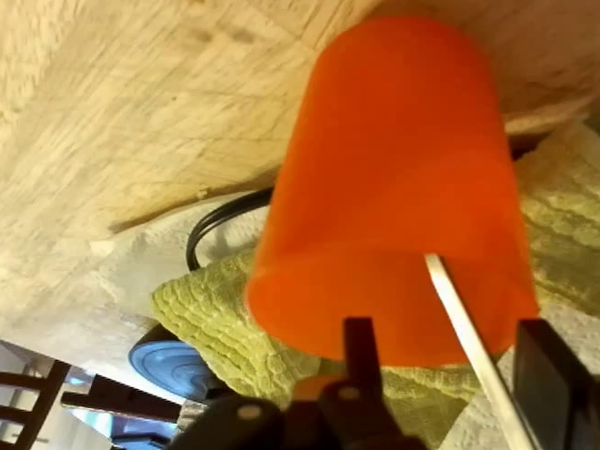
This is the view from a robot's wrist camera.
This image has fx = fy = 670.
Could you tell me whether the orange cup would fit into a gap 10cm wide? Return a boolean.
True

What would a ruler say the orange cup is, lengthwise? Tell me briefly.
End to end, the orange cup spans about 10.0cm.

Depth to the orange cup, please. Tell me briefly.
The estimated depth of the orange cup from the camera is 15.3cm.

